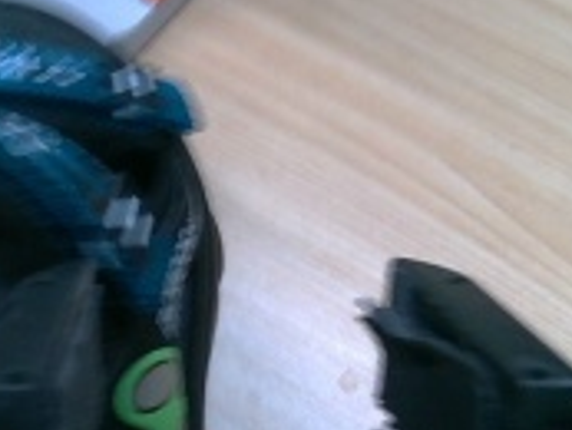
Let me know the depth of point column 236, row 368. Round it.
Roughly 18 centimetres.
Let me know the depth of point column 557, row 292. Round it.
Roughly 22 centimetres.
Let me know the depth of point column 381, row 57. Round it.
Roughly 26 centimetres.
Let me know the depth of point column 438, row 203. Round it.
Roughly 23 centimetres.
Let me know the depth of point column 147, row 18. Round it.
Roughly 22 centimetres.
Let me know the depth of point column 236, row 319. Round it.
Roughly 19 centimetres.
